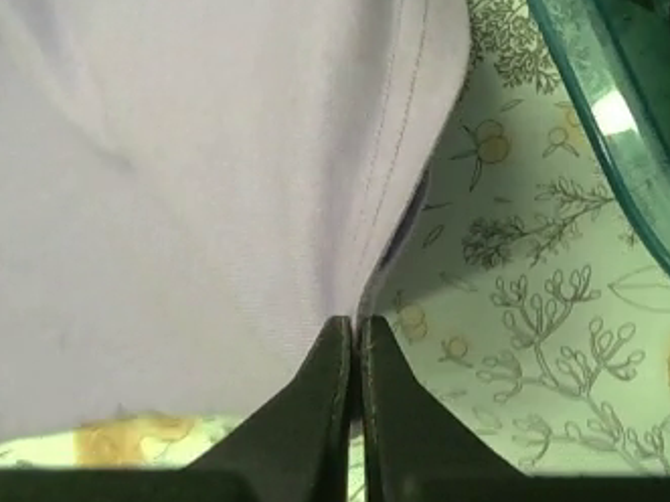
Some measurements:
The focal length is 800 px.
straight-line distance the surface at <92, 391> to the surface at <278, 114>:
15.7 centimeters
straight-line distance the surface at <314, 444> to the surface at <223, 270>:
23.7 centimeters
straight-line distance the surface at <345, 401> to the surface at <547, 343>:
17.0 centimeters
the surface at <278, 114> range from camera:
29.1 centimeters
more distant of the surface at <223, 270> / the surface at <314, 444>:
The surface at <223, 270>
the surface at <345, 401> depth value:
10.6 centimeters
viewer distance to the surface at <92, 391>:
35.9 centimeters
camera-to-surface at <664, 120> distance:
17.3 centimeters
